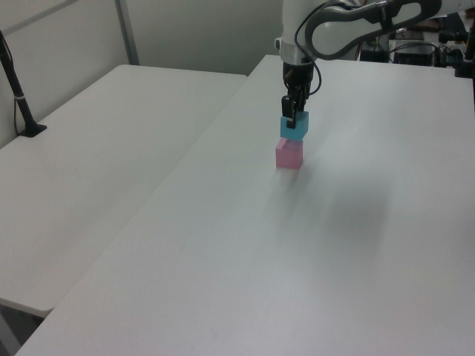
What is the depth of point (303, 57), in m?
1.045
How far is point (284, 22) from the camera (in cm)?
101.8
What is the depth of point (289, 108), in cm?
111.2
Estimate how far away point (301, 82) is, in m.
1.092
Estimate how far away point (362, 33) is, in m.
0.889
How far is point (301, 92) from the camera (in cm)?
112.1
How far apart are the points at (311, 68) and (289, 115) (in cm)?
12.4
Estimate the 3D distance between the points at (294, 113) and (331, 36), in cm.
27.4
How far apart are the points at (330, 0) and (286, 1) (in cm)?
9.6
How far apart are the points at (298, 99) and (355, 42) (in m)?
0.251
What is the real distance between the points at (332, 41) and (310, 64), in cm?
18.2
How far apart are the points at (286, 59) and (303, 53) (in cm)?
4.4
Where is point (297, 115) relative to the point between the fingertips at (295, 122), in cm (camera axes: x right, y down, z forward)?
0.8, -2.0, 1.9
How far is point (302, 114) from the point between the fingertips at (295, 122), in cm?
3.1
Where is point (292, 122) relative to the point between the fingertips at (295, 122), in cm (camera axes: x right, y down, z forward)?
-1.3, 0.7, -4.3
